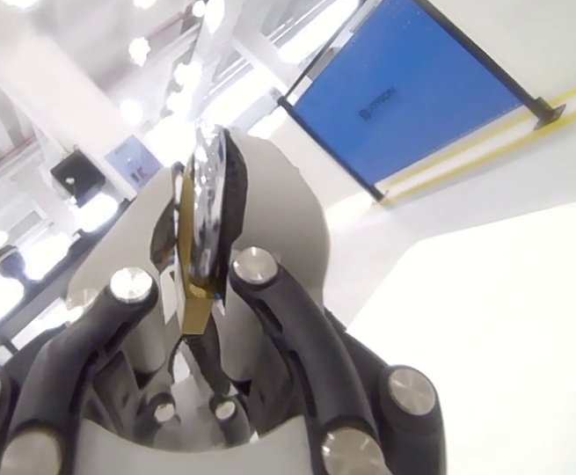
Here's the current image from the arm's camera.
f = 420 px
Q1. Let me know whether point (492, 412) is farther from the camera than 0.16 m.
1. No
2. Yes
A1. 2.

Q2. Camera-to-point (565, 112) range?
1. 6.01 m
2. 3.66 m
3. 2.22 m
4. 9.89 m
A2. 3.

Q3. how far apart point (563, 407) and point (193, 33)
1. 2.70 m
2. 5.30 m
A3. 2.

